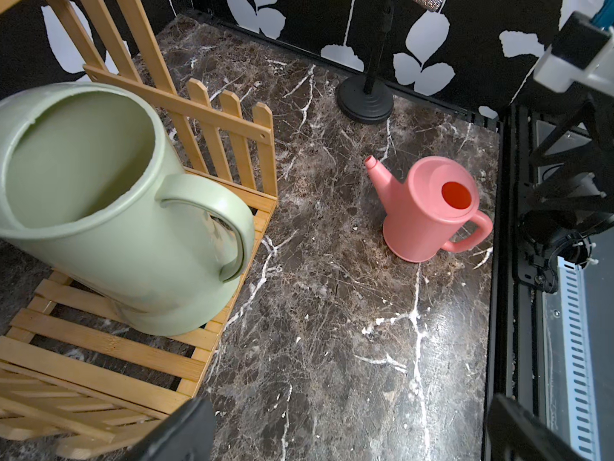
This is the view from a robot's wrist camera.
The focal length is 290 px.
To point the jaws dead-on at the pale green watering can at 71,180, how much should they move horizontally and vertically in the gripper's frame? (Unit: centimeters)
left 20.4, up 3.5

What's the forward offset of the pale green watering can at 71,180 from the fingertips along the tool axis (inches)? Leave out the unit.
5.7

